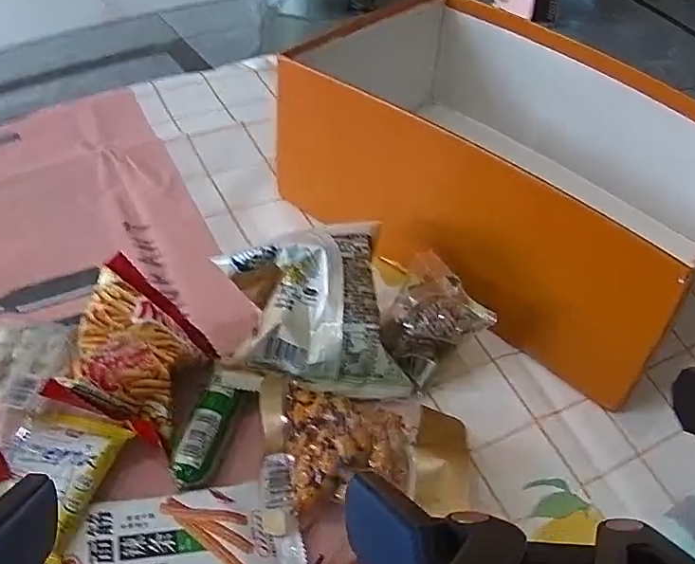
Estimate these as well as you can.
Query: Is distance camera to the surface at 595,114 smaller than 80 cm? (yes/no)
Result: Yes
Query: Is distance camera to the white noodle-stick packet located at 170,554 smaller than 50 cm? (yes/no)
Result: Yes
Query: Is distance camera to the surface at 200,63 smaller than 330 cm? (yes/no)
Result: Yes
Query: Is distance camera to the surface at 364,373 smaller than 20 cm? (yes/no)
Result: No
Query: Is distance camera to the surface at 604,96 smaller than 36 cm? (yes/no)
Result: No
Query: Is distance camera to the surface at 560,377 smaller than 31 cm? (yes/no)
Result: No
